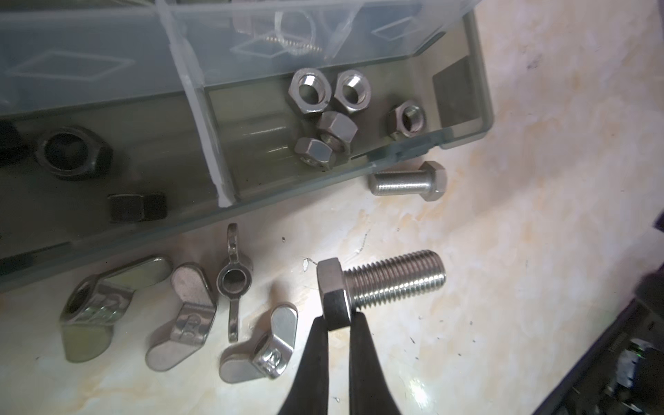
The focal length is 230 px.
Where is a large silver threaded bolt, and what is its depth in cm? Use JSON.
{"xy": [411, 274], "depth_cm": 9.1}
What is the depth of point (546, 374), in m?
0.235
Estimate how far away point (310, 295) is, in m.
0.150
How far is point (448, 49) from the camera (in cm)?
14.6
